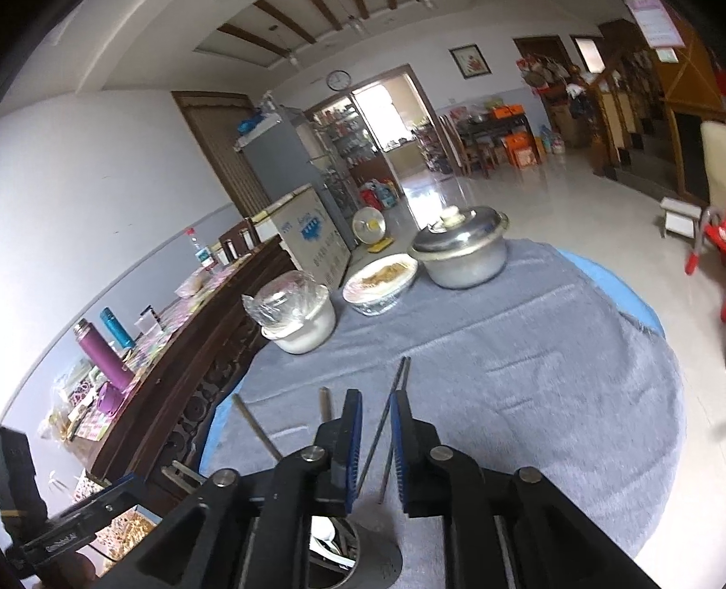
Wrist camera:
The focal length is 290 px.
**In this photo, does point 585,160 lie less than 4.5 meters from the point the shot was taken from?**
yes

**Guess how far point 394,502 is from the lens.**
Its depth is about 0.27 meters.

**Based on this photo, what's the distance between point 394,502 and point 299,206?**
Roughly 2.26 meters.

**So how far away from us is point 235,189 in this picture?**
Somewhere near 2.51 meters.

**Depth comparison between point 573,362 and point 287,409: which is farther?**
It's point 287,409.

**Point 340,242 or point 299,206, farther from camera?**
Point 340,242 sits farther back.

